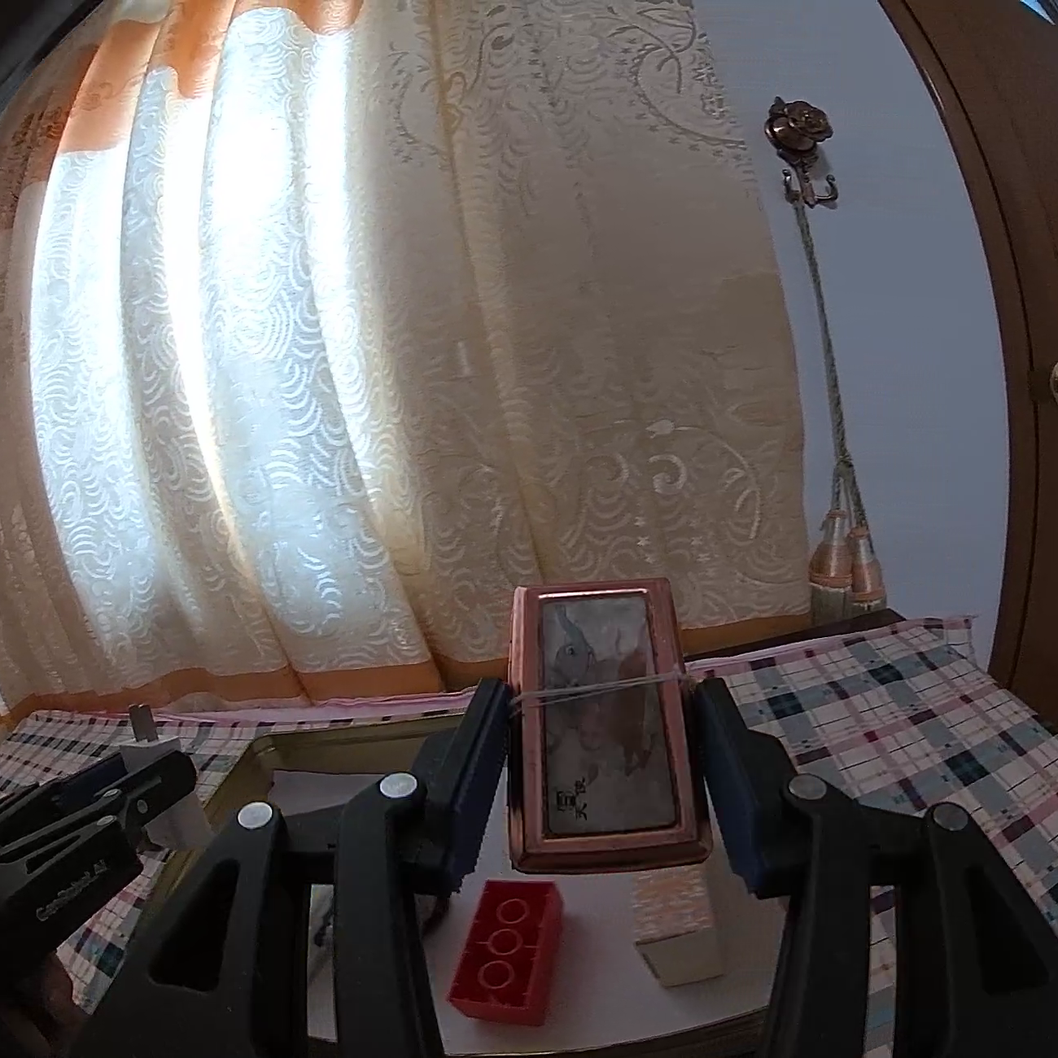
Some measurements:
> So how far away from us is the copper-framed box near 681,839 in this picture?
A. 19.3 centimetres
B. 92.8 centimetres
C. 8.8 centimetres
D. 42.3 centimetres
C
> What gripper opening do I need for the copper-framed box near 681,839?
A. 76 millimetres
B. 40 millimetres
B
